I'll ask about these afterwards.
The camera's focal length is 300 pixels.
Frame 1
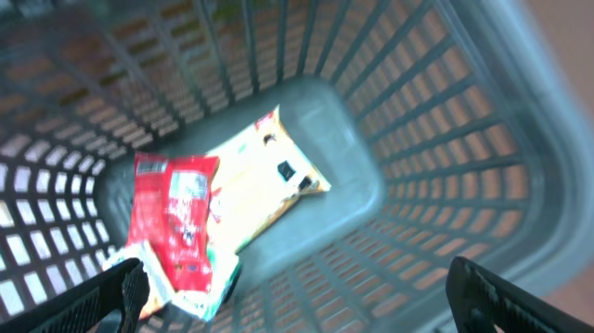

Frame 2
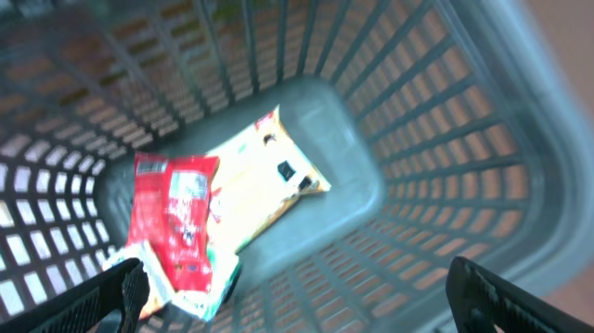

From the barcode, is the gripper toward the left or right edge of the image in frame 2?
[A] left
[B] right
B

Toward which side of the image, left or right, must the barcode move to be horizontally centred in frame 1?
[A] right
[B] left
A

